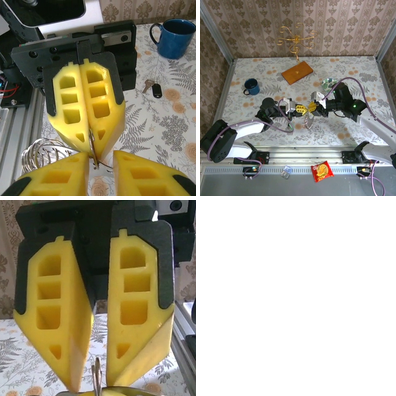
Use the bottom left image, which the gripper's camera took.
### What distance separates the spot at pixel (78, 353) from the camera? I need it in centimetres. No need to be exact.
approx. 10 cm

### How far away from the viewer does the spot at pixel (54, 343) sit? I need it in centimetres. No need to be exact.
approx. 9 cm

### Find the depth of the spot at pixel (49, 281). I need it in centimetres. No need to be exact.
approx. 11 cm

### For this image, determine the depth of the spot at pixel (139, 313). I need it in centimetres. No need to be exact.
approx. 10 cm

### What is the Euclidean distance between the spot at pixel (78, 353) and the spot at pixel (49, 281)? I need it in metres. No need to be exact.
approx. 0.03 m

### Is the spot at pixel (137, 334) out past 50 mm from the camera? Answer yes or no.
yes

